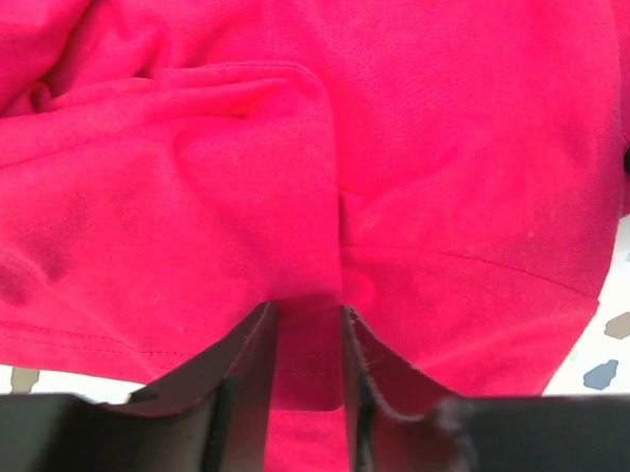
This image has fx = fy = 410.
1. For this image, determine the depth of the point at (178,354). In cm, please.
15.9 centimetres
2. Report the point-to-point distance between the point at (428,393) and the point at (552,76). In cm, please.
14.6 centimetres
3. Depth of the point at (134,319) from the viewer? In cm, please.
15.4 centimetres
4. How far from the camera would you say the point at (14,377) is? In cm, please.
17.8 centimetres
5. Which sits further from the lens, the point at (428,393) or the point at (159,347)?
The point at (159,347)
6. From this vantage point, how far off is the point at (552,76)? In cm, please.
15.8 centimetres
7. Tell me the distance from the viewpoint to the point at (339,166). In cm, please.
16.4 centimetres
